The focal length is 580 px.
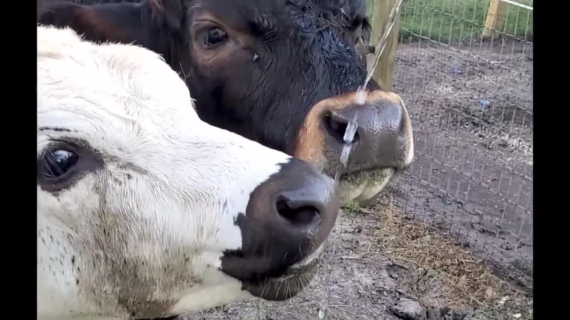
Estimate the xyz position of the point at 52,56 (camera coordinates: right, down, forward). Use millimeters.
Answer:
(-567, -254, 1415)

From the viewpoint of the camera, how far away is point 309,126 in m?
2.04

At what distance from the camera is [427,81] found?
16.7ft

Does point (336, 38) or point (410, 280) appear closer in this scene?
point (336, 38)

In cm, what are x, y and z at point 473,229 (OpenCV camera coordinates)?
(124, 46, 382)

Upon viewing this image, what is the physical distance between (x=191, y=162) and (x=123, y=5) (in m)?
1.37

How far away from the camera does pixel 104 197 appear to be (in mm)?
1306

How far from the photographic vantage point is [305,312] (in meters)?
3.14

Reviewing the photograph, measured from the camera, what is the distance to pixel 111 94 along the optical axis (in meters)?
1.37

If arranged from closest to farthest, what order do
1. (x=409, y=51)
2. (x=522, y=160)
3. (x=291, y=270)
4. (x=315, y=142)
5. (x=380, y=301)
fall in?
(x=291, y=270) < (x=315, y=142) < (x=380, y=301) < (x=522, y=160) < (x=409, y=51)

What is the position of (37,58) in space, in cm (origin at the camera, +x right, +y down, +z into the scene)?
(-58, -24, 136)

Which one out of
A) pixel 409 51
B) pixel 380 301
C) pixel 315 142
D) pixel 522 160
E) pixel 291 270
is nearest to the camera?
pixel 291 270

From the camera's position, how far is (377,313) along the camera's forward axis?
3145mm

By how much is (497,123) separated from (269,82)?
2896 millimetres

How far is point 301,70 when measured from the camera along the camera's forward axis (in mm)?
2129

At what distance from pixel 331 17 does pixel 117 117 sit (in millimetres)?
1121

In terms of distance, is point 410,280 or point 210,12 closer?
point 210,12

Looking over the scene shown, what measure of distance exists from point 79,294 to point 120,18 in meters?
1.35

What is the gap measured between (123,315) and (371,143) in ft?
3.14

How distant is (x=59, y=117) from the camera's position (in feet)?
4.18

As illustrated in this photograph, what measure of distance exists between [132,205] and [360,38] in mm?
1508

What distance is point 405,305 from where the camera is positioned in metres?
3.15

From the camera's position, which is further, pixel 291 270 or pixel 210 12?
pixel 210 12
